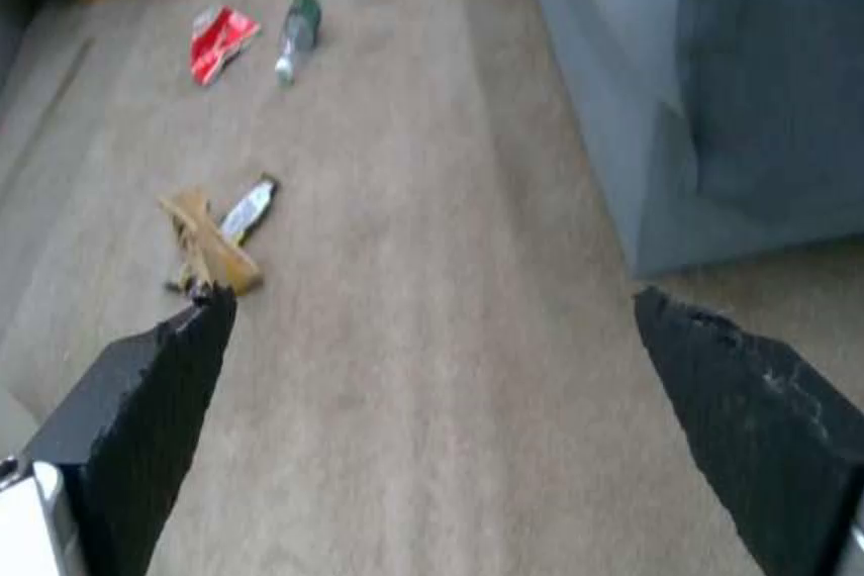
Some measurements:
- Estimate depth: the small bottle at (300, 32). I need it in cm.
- about 92.5 centimetres
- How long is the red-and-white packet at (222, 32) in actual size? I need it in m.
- about 0.144 metres
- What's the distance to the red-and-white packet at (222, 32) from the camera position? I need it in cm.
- about 104.8 centimetres
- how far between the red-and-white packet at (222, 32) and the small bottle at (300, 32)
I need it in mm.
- about 233 millimetres
